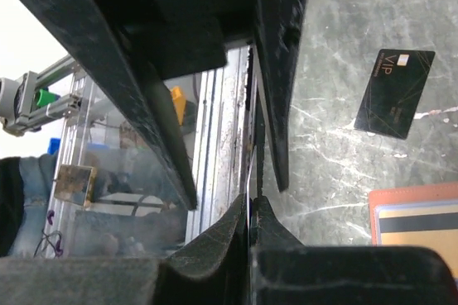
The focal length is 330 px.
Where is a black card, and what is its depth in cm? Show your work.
Location: (395, 92)
Edge pixels: (379, 134), (407, 50)
Span in the image = √((407 − 379)² + (134 − 50)²) = 89 px
Physical span ≈ 8.5 cm
Depth = focal length × physical span ÷ span in the image = 330 × 8.5 ÷ 89 = 31.5 cm
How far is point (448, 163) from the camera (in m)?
0.27
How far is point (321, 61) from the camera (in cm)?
36.7
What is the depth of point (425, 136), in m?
0.28
